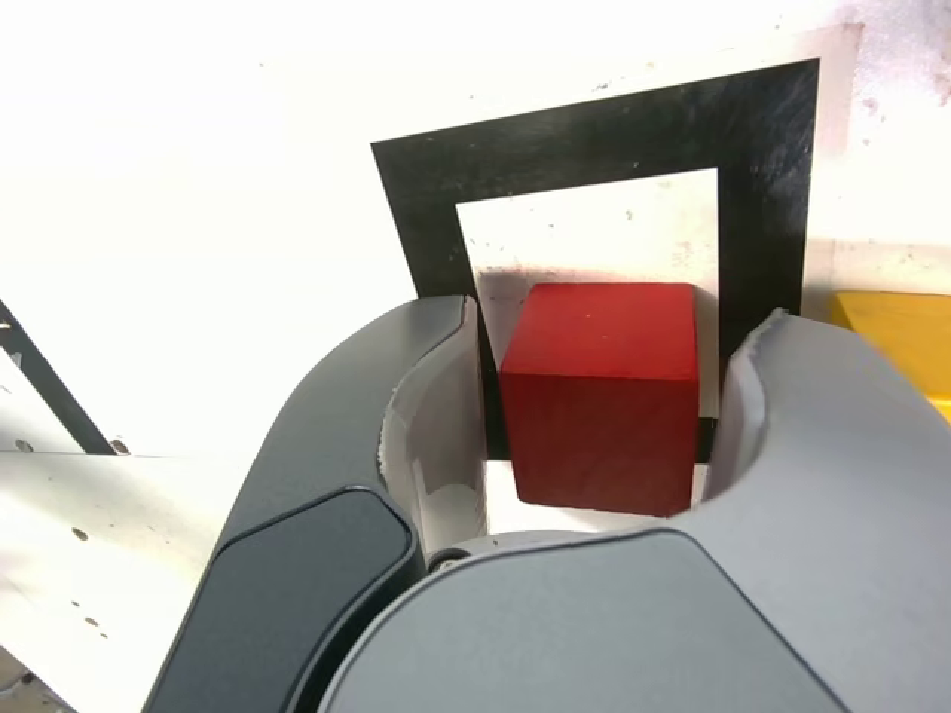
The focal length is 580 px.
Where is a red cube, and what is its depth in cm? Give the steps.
Location: (602, 392)
Opposite edges: (502, 398), (699, 398)
Size in pixels = 699 − 502 = 197 px
Actual size ≈ 3.8 cm
Depth = focal length × actual size ÷ size in pixels = 580 × 3.8 ÷ 197 = 11.2 cm
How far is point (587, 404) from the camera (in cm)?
11.6
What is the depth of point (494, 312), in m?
0.161
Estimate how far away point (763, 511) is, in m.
0.062
